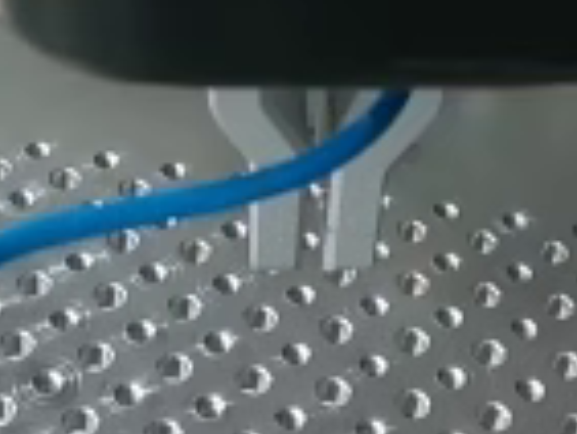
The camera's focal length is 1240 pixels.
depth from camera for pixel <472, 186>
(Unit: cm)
~37.1 cm.
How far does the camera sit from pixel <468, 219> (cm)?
~36.1 cm.
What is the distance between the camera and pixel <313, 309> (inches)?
~13.0 in.
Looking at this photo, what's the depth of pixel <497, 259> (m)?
~0.351 m.
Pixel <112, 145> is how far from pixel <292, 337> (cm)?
~8.4 cm.
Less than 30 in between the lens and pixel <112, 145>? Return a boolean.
True
